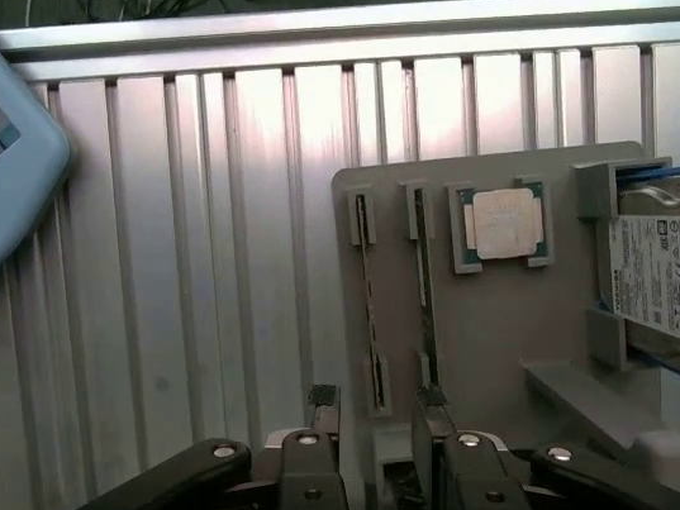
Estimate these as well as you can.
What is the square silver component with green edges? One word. Processor
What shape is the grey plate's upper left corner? It is rounded.
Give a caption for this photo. A robot gripper reaches toward a grey fixture holding computer parts on a ridged metal surface.
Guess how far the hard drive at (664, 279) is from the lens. 25.7 cm
